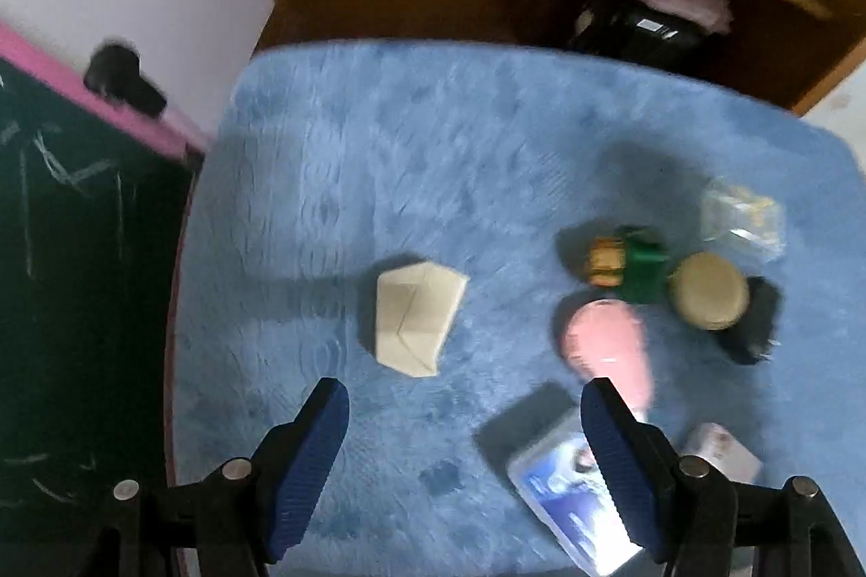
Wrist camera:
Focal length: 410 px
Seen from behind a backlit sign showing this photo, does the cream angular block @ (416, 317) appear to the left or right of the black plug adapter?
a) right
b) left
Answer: a
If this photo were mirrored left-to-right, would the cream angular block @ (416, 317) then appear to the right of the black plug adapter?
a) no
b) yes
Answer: b
